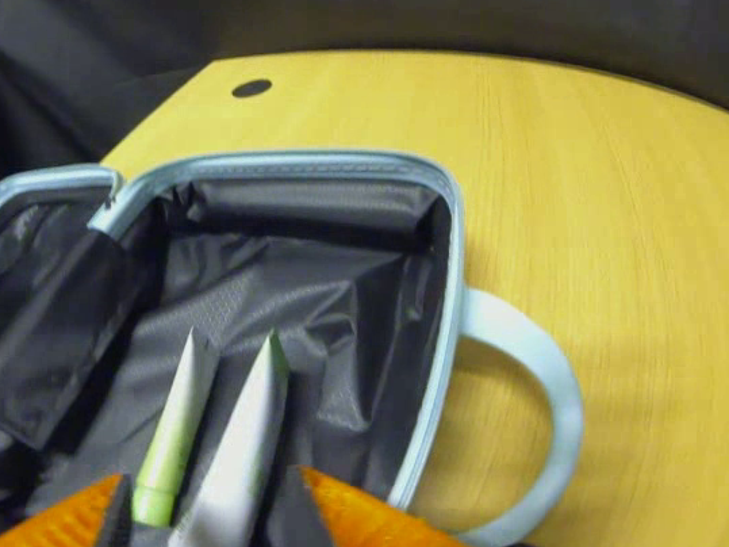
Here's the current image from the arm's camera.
Let me know whether the spot at <283, 123> is farther from the camera than 40 inches.
no

Check whether the camera can see a white handle.
yes

Locate a green tube with one point.
<175, 429>

At which pixel can you see a white tube, and how far away, in inches?
<233, 477>, 6 inches

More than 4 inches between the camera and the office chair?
I don't see any office chair in this image.

